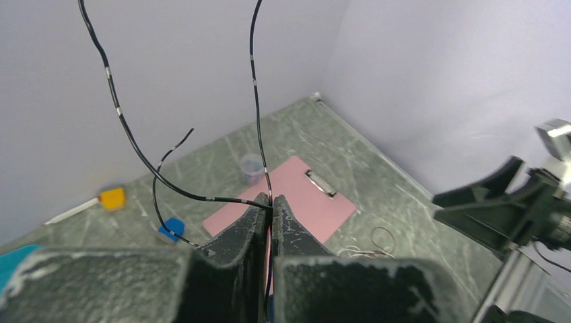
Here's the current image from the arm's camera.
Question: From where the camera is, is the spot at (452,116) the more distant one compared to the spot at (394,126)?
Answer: no

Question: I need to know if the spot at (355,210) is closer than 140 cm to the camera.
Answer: yes

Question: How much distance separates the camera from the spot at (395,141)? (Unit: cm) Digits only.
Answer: 86

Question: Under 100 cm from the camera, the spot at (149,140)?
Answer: yes

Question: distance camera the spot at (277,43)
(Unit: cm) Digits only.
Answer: 69

